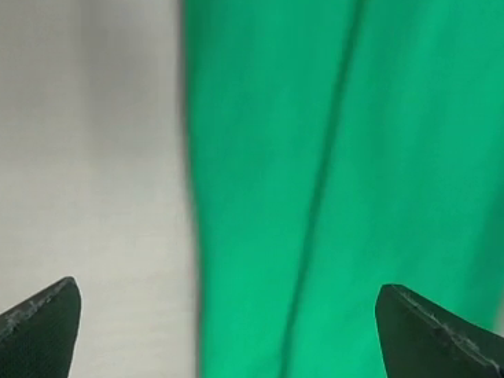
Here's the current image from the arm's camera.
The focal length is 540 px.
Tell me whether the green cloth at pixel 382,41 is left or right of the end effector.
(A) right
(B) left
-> A
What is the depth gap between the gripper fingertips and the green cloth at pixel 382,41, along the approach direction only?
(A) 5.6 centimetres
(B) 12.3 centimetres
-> B
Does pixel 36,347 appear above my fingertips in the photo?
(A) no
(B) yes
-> A
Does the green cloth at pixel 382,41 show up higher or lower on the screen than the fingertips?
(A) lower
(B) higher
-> B
